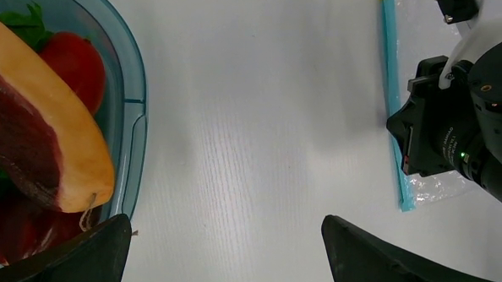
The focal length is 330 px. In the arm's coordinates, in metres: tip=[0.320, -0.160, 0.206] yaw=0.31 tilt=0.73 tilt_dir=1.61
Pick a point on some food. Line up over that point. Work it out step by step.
Food: pixel (27, 127)
Spot straight below the gripper: (185, 168)
Error right in the picture ≈ -0.114 m
Error up in the picture ≈ 0.041 m
Picture right, in the arm's axes = (cos(yaw), sin(yaw)) = (cos(0.31), sin(0.31)) = (0.952, 0.305)
Picture up, in the arm's axes = (-sin(yaw), cos(yaw)) = (-0.305, 0.952)
Move = error right × picture right + error up × picture up = -0.114 × (0.952, 0.305) + 0.041 × (-0.305, 0.952) = (-0.121, 0.004) m
New position = tip + move = (0.320, -0.160) + (-0.121, 0.004) = (0.199, -0.156) m
Length of the move = √((-0.121)² + 0.004²) = 0.121 m
Lined up already (within 0.02 m)? 0.121 ≥ 0.02, so no
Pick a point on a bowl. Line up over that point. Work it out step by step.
Bowl: pixel (74, 8)
Spot straight below the gripper: (185, 168)
Error right in the picture ≈ -0.083 m
Error up in the picture ≈ 0.122 m
Picture right, in the arm's axes = (cos(yaw), sin(yaw)) = (cos(0.31), sin(0.31)) = (0.952, 0.305)
Picture up, in the arm's axes = (-sin(yaw), cos(yaw)) = (-0.305, 0.952)
Move = error right × picture right + error up × picture up = -0.083 × (0.952, 0.305) + 0.122 × (-0.305, 0.952) = (-0.116, 0.091) m
New position = tip + move = (0.320, -0.160) + (-0.116, 0.091) = (0.204, -0.069) m
Length of the move = √((-0.116)² + 0.091²) = 0.147 m
Lined up already (within 0.02 m)? 0.147 ≥ 0.02, so no
